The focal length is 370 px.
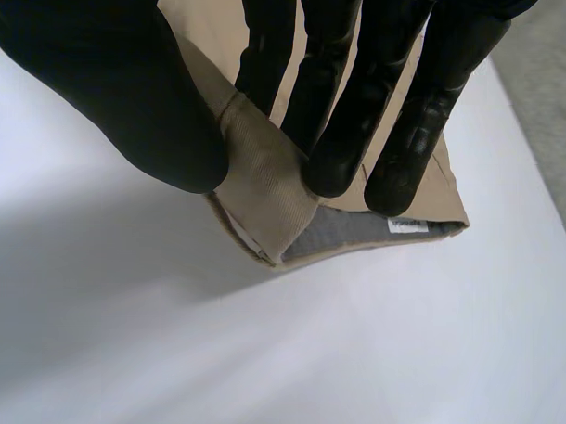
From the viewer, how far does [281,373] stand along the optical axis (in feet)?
0.78

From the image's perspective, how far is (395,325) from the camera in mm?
314

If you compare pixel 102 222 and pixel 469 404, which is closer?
pixel 102 222

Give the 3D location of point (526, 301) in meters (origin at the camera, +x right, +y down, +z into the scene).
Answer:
(0.314, 0.115, 0.476)

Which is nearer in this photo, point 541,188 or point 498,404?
point 498,404

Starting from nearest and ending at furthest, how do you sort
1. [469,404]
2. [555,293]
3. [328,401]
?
1. [328,401]
2. [469,404]
3. [555,293]

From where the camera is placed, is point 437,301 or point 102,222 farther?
point 437,301

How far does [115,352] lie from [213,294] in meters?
0.06

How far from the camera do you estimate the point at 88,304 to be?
18.8 cm

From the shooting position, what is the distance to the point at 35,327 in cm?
17.3

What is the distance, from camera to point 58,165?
0.647 ft

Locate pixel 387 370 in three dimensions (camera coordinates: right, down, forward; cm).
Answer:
(8.3, 12.7, 29.4)

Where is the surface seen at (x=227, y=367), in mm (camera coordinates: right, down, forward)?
(-33, 93, 219)

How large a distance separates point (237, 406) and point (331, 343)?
3.32 inches

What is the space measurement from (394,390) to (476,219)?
264mm

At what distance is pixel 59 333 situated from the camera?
178mm

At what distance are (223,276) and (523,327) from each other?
1.341 ft

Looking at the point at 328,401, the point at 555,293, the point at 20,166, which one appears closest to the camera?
the point at 20,166

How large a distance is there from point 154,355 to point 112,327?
0.03 m

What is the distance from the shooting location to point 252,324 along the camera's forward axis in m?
0.24

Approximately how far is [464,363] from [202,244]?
0.29 metres

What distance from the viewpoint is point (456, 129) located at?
516 millimetres

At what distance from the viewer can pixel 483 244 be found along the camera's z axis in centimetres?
45.0
